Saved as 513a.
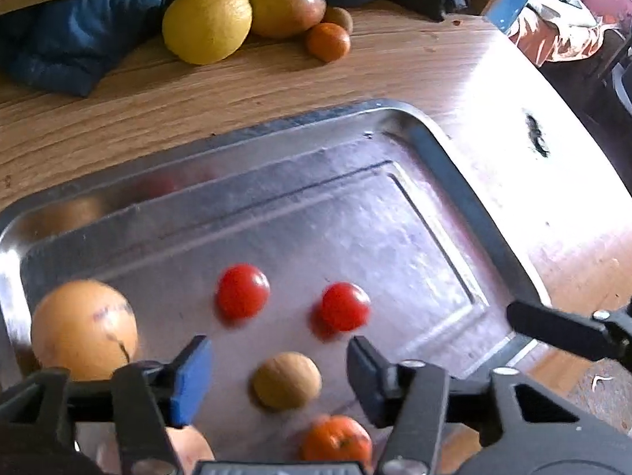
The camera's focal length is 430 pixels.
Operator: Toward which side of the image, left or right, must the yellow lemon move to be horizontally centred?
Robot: right
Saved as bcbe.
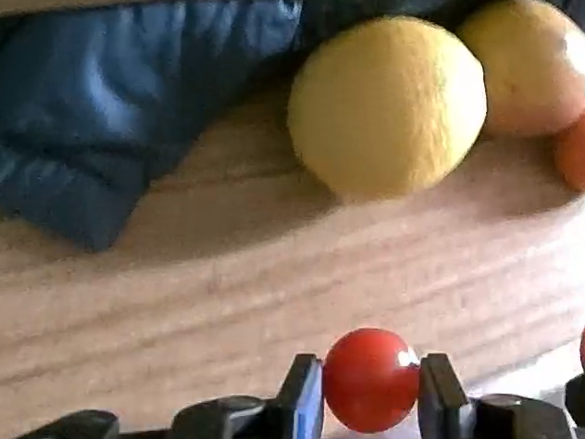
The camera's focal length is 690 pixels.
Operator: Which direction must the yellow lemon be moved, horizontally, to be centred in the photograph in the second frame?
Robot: left
